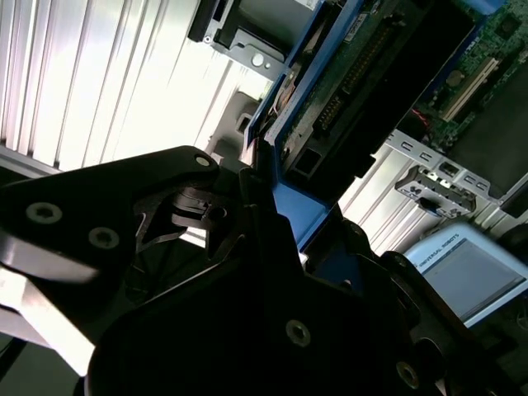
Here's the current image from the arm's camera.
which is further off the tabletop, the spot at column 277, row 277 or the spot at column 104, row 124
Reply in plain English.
The spot at column 277, row 277 is higher.
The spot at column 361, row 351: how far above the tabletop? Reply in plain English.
It's 0.407 m up.
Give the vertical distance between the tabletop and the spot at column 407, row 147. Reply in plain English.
Its height is 0.175 m.
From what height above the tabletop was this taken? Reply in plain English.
The camera is at 0.452 m.
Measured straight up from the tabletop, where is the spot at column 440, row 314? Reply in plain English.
It's 0.381 m up.
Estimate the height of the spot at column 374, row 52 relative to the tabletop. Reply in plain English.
Its height is 0.329 m.
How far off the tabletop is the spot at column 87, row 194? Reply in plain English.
Its height is 0.387 m.
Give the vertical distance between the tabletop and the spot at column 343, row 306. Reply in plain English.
Its height is 0.396 m.
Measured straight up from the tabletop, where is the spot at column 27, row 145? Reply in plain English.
Its height is 0.000 m.
